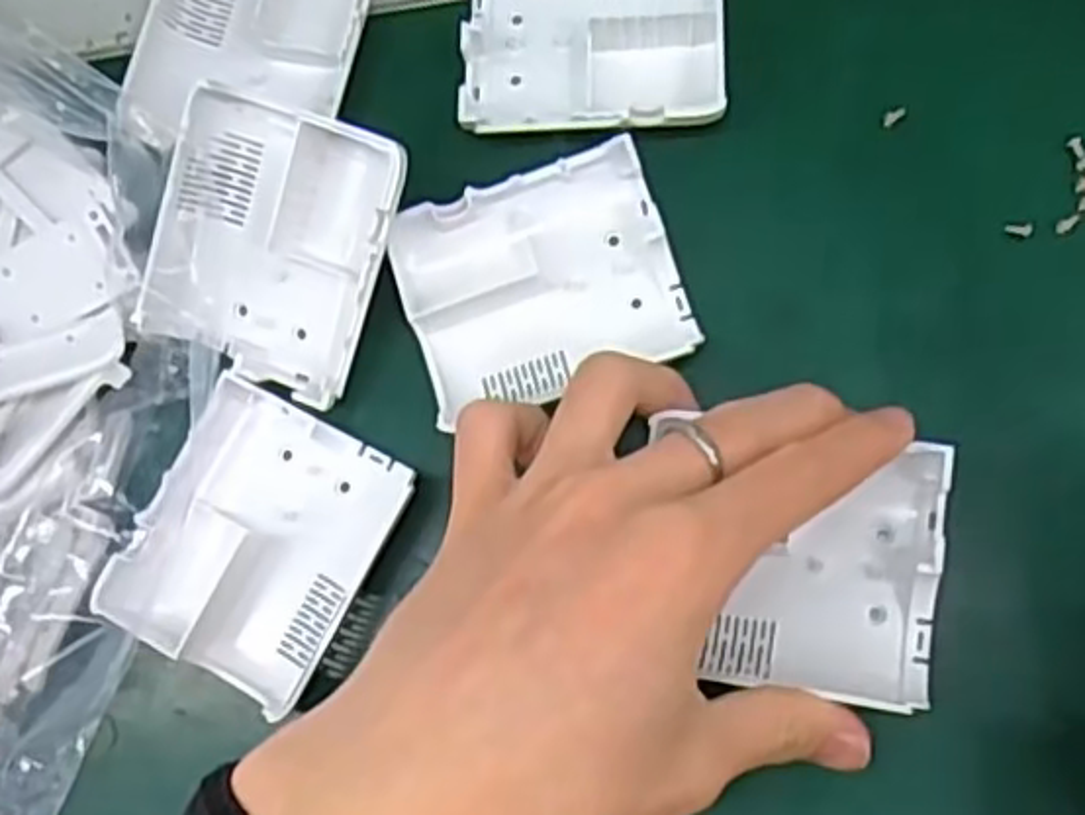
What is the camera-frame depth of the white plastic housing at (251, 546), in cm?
33.6
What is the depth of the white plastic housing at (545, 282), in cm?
33.8
